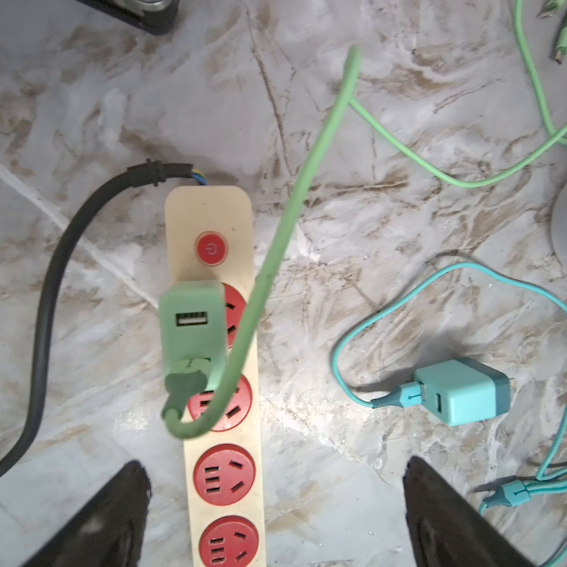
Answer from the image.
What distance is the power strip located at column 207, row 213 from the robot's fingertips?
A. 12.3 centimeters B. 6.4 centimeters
A
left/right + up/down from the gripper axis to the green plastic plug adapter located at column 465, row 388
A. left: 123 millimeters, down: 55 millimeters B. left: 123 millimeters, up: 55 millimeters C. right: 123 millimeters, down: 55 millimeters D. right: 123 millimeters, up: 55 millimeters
C
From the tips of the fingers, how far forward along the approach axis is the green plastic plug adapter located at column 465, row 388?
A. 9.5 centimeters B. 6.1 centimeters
A
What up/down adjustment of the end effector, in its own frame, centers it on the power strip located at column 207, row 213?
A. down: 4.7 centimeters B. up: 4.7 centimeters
B
